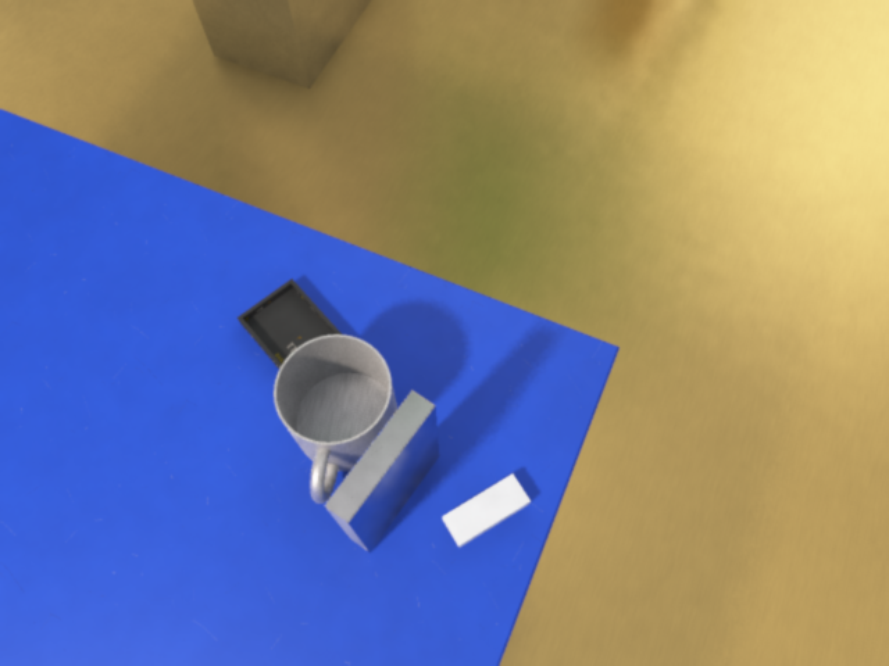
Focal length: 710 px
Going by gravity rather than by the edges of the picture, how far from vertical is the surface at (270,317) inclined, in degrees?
90
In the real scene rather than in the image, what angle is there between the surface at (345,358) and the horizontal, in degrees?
90
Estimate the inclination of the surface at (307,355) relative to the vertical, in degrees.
0
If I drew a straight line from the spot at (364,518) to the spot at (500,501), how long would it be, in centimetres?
12.3
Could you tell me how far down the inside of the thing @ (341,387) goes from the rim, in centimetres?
7.0
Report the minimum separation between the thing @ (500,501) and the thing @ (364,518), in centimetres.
3.0
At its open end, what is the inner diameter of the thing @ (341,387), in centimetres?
8.0
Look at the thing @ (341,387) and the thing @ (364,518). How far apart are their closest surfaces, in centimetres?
1.8
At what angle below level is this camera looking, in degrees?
65
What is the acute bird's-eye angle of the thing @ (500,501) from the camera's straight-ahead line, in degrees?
61
